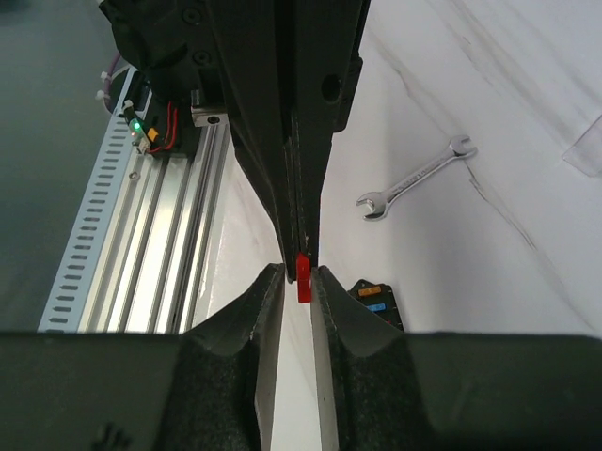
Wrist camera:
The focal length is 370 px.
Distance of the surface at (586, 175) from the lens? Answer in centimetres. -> 39.5 centimetres
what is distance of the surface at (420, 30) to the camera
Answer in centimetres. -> 50.0 centimetres
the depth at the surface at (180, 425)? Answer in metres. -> 0.039 metres
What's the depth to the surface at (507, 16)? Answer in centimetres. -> 50.3 centimetres
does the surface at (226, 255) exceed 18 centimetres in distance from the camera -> yep
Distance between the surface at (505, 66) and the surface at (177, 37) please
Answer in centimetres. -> 39.7 centimetres
